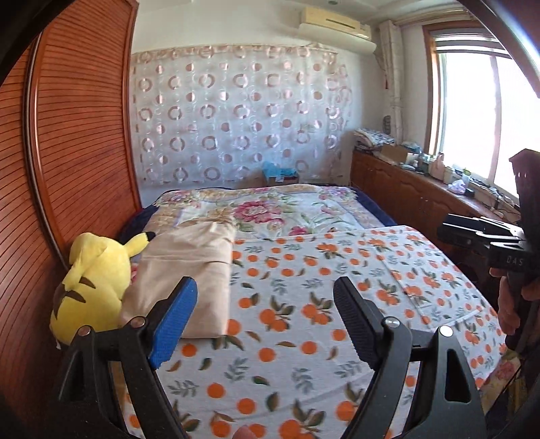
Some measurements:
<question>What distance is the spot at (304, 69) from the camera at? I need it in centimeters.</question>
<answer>It's about 159.4 cm away.</answer>
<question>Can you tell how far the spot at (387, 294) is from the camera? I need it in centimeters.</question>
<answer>29.8 cm or so.</answer>
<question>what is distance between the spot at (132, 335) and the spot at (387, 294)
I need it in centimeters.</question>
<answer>Estimated: 36.0 cm.</answer>
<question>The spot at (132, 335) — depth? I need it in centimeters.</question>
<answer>Approximately 6.2 cm.</answer>
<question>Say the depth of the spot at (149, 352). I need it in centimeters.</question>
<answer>Estimated at 5.9 cm.</answer>
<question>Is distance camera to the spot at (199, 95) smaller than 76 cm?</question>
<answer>No.</answer>
